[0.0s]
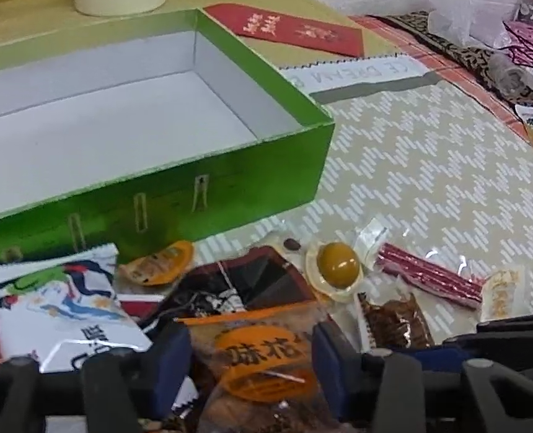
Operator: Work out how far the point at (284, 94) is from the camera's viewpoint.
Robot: about 12.6 in
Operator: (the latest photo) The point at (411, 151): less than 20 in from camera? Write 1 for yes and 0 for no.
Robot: 1
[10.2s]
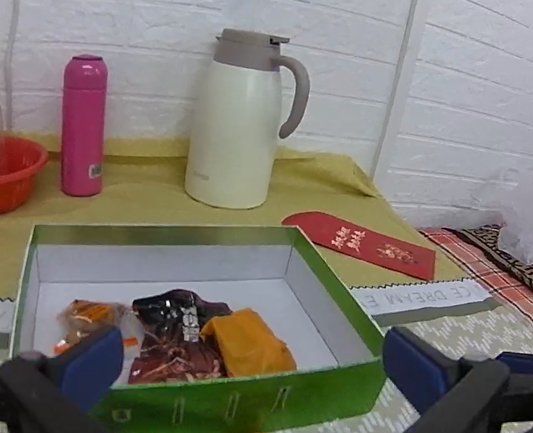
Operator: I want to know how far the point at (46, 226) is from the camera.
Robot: about 15.9 in
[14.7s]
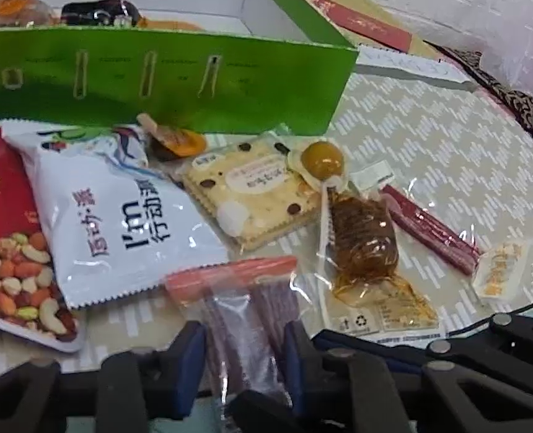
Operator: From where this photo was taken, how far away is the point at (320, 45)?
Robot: about 10.2 in
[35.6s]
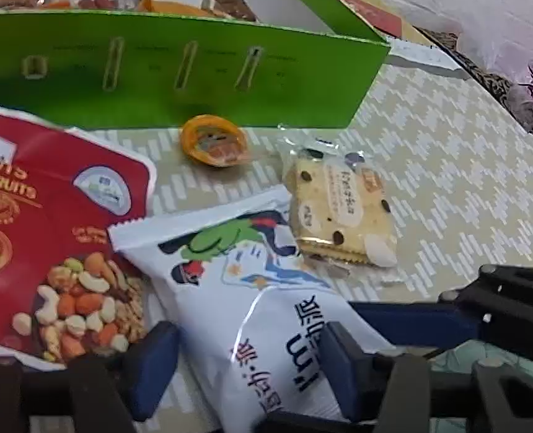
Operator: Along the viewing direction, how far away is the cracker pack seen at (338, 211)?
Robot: about 9.0 in
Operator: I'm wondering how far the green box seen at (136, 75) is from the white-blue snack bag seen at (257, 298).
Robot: about 5.0 in
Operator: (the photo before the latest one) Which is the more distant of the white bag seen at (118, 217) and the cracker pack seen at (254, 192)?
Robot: the cracker pack
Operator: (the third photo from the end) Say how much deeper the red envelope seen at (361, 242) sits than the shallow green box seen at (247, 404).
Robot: about 13.8 in
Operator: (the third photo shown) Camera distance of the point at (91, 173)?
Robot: about 7.0 in
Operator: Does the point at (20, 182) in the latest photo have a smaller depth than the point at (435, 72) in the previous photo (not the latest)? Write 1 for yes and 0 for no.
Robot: 1
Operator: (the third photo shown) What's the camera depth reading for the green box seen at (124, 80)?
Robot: about 9.2 in
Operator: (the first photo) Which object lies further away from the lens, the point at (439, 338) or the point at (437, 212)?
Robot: the point at (437, 212)
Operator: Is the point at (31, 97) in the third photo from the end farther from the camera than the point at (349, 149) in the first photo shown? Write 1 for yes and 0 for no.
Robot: 1
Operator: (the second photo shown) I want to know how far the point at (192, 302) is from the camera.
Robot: about 16.2 in
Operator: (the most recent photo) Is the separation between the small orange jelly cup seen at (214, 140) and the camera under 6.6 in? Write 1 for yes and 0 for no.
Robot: 0
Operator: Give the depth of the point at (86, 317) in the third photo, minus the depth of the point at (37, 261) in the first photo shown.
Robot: -2.0 in
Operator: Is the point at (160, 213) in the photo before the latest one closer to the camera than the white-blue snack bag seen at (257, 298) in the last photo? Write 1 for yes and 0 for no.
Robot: 0
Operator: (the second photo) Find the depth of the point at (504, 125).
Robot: about 37.9 in
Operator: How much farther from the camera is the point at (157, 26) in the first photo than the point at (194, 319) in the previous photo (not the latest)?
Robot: 9.1 in
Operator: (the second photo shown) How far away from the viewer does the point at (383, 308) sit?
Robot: about 20.0 in
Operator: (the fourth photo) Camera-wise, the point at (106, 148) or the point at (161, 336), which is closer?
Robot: the point at (161, 336)
